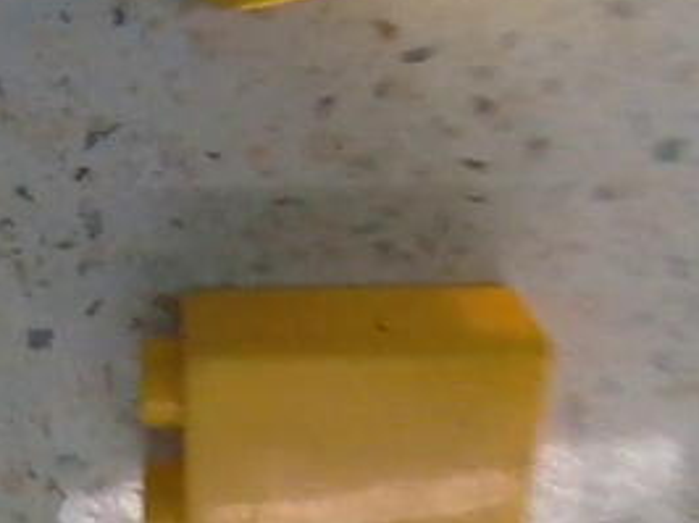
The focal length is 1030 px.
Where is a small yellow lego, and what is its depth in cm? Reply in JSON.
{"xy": [356, 427], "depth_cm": 10.6}
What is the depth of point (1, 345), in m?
0.116
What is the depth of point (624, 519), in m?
0.135
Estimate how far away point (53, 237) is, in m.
0.111
